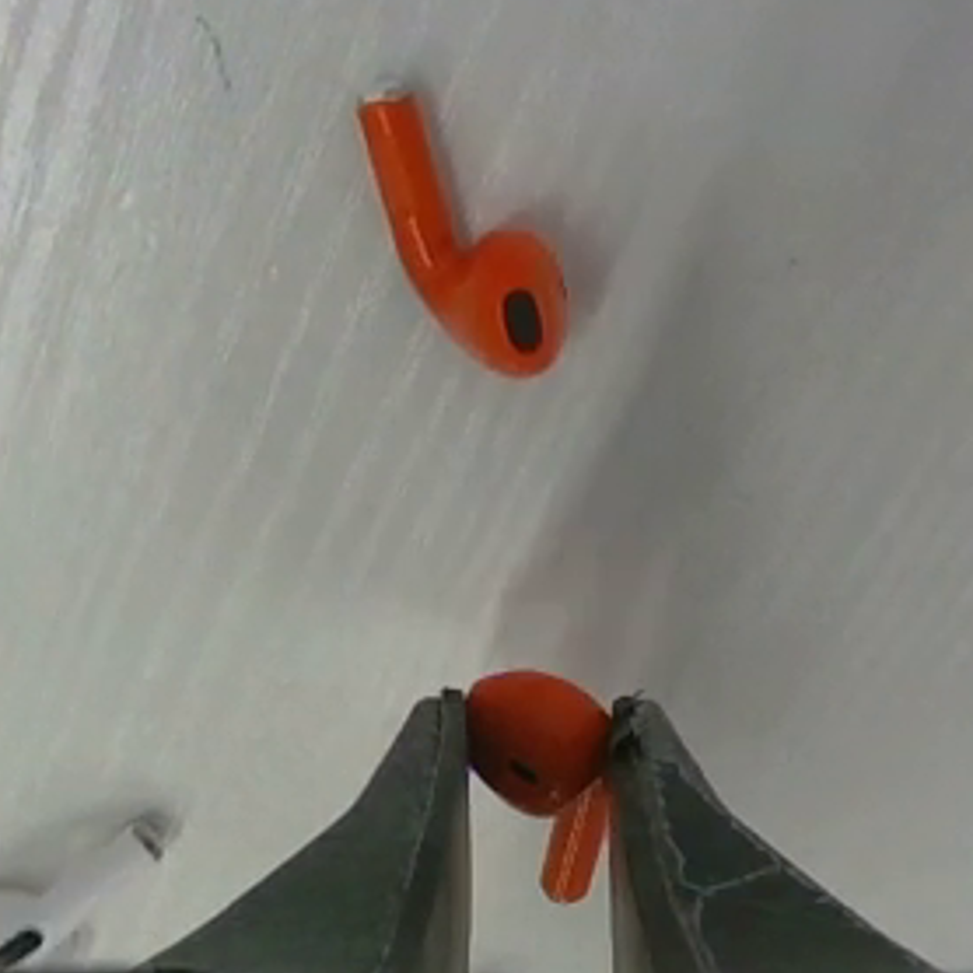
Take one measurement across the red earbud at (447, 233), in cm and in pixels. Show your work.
Physical size ≈ 2.9 cm
Edges: (364, 141), (554, 351)
Size in pixels = √((554 - 364)² + (351 - 141)²) = 283 px
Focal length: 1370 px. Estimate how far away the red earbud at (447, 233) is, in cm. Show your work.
Depth = focal length · physical size / size in pixels = 1370 · 2.9 / 283 = 14.0 cm
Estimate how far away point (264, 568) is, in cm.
16.1
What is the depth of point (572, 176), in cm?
14.4
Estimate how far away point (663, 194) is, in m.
0.14
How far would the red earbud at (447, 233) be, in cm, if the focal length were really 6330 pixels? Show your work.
Depth = focal length · physical size / size in pixels = 6330 · 2.9 / 283 = 64.9 cm
